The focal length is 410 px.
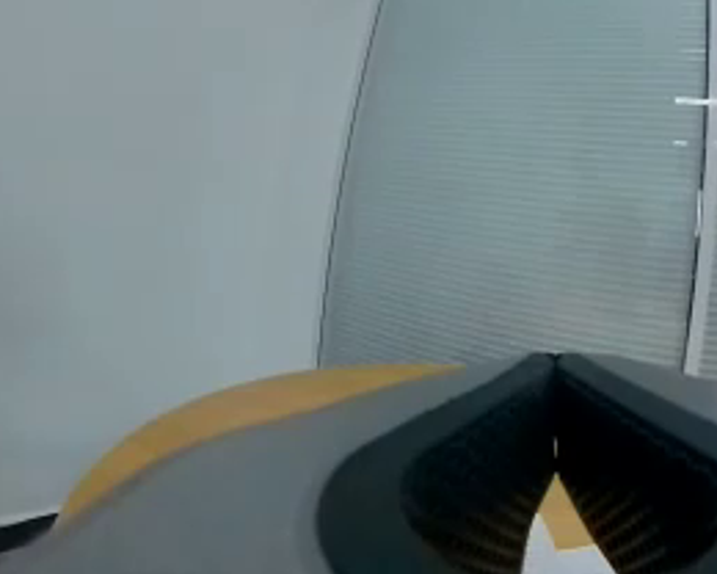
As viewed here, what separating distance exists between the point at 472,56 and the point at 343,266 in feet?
2.532

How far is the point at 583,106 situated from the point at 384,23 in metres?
0.791

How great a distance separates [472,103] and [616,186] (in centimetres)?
48.2

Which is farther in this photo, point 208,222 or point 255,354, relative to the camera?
point 255,354

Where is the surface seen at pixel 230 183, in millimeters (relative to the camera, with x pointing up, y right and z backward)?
(297, -405, -1356)

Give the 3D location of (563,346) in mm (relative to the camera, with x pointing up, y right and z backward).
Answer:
(-168, 478, -963)

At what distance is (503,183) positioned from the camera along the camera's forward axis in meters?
1.034

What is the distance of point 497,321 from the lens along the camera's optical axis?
1078 mm

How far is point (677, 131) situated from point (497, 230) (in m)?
0.533

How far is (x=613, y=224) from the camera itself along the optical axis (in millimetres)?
851

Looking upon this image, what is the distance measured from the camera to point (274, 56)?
4.399 ft

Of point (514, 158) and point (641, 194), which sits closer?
point (641, 194)

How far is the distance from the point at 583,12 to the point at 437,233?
0.756 meters

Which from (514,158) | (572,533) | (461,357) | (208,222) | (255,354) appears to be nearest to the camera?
(572,533)

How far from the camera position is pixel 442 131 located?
1.147 m

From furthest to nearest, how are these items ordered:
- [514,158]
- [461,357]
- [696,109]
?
[461,357]
[514,158]
[696,109]

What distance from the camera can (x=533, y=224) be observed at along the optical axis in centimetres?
98.8

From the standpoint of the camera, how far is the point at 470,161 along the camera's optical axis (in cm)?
109.4

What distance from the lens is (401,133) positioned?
1.243 meters

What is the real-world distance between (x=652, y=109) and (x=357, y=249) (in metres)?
0.967

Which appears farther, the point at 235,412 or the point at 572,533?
the point at 235,412

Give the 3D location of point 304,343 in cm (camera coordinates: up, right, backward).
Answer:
(-18.5, -17.7, -151.5)

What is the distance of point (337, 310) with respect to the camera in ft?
4.741
